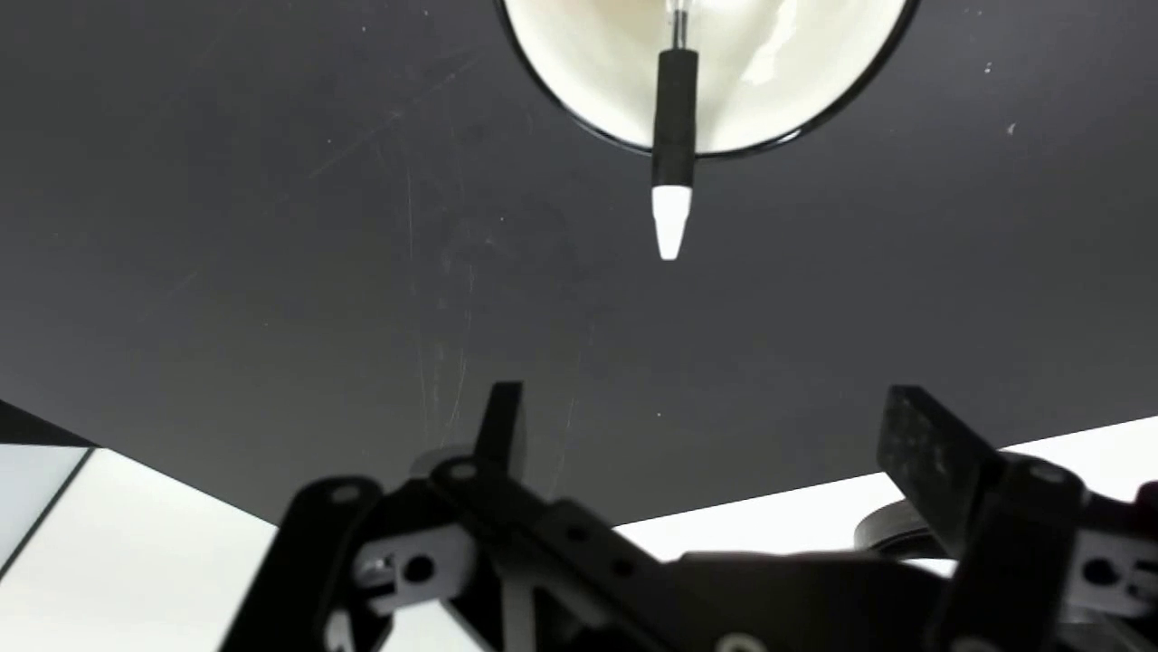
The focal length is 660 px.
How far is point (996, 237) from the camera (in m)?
0.296
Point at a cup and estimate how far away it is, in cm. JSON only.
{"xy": [587, 77], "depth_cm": 17.9}
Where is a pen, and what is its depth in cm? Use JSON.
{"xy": [676, 118], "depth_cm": 16.6}
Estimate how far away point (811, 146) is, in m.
0.276
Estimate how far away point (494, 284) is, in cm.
37.9
